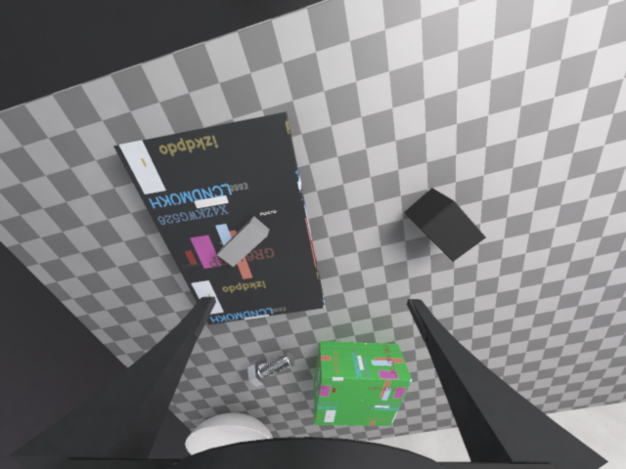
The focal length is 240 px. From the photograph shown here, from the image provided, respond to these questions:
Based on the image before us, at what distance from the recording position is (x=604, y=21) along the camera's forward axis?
0.188 meters

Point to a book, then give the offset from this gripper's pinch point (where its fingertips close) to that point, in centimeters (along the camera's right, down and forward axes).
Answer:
(218, 201), offset (-8.9, -6.9, 9.0)

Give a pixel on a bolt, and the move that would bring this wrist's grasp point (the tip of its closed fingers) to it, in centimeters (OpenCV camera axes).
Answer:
(269,367), offset (-6.3, 15.8, 21.0)

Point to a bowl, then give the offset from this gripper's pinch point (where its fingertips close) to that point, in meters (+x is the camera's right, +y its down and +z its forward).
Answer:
(226,432), offset (-0.168, 0.350, 0.326)

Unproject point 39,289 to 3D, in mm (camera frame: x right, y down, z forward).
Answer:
(-1319, 267, 1138)

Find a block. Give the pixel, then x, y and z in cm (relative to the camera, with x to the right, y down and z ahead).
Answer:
[244,241], at (-6.7, 0.7, 23.0)

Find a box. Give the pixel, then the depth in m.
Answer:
(359, 383), 0.310 m

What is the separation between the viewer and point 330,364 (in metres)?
0.319

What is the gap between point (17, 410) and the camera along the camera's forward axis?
1602 millimetres

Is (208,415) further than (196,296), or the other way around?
(208,415)

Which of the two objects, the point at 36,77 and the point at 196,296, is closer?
the point at 196,296

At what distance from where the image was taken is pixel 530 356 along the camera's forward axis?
0.379 meters

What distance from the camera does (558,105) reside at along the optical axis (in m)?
0.215

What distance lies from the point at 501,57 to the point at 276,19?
7.38 inches

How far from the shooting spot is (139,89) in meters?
0.203

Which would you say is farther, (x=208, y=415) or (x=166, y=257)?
(x=208, y=415)

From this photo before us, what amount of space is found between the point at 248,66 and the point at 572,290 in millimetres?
472

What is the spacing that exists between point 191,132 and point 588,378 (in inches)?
27.74

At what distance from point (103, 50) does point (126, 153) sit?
0.867 meters

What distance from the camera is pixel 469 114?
21.7 centimetres

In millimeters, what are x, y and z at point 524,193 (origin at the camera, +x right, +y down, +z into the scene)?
(227, -44, 253)

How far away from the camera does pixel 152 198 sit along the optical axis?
22.3 centimetres
